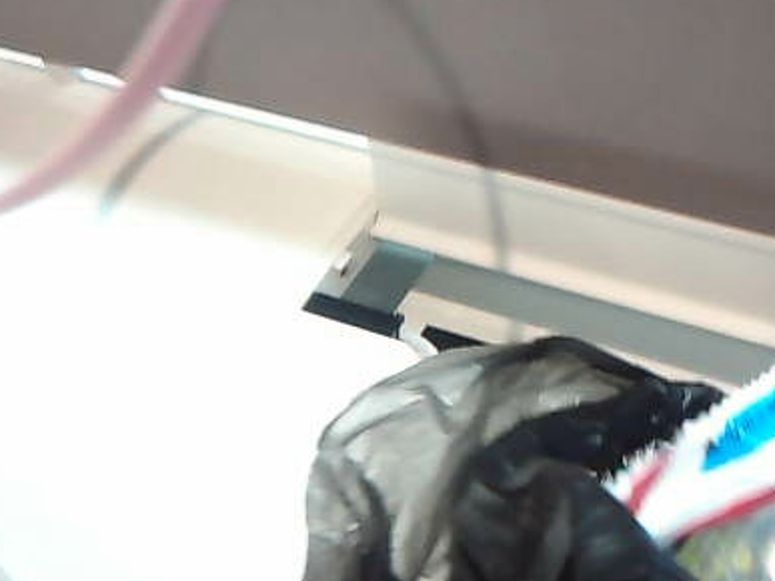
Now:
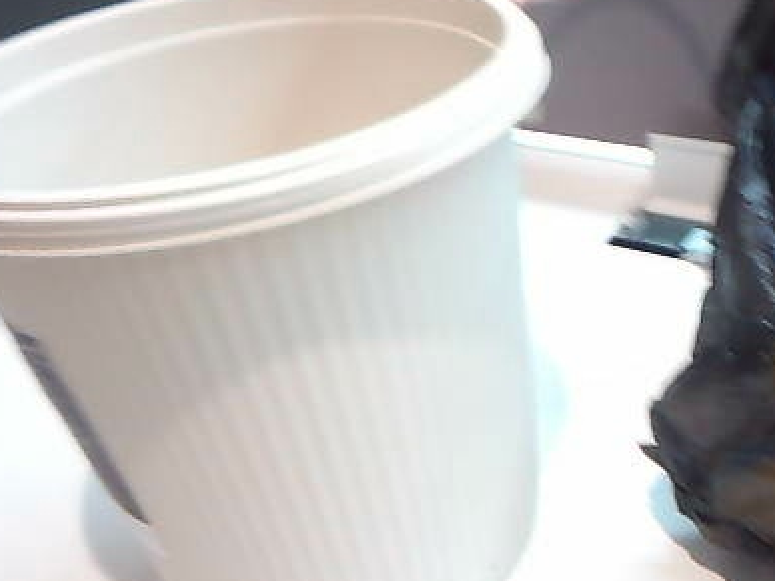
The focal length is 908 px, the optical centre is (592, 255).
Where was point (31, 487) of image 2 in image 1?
out of view
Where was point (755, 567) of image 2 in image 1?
out of view
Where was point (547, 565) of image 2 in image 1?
out of view
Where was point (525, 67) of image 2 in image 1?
out of view
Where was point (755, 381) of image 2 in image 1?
out of view
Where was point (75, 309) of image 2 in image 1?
out of view
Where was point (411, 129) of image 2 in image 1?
out of view
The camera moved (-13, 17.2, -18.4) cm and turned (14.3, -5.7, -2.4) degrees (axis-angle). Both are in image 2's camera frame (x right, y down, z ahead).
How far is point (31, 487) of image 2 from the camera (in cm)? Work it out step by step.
In image 1: out of view, so can't triangulate
Depth by eye ≈ 53.3 cm
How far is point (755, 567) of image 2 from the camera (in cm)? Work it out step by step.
In image 1: out of view, so can't triangulate
Depth by eye ≈ 44.9 cm
